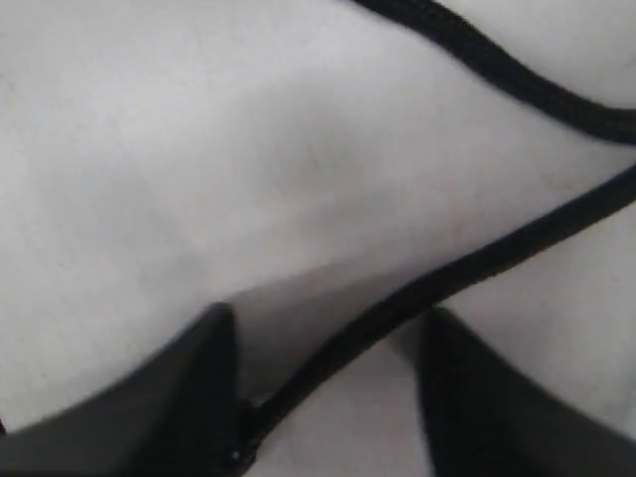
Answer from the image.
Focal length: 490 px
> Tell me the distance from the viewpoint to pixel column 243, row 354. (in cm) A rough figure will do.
13cm
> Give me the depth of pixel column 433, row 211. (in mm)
121mm
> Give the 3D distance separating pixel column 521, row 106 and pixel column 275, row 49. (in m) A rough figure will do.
0.06m
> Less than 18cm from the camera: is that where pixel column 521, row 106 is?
yes
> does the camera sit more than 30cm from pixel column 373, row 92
no
